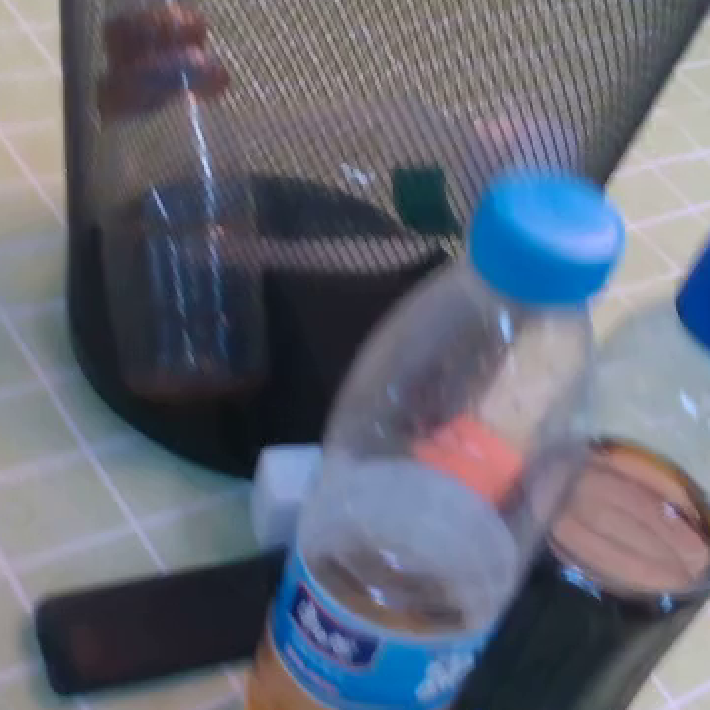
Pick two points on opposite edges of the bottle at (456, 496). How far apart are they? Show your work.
Physical span ≈ 5.8 cm
Endpoints: (328, 435), (539, 536)
Apparent span = √((539 - 328)² + (536 - 435)²) = 234 px
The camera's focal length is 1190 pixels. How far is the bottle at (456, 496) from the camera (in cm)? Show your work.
Depth = focal length × physical span / apparent span = 1190 × 5.8 / 234 = 29.5 cm
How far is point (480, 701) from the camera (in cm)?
38.2
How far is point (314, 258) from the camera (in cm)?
41.5
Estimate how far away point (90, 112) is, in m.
0.395
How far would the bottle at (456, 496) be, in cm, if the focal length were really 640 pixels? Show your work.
Depth = focal length × physical span / apparent span = 640 × 5.8 / 234 = 15.9 cm
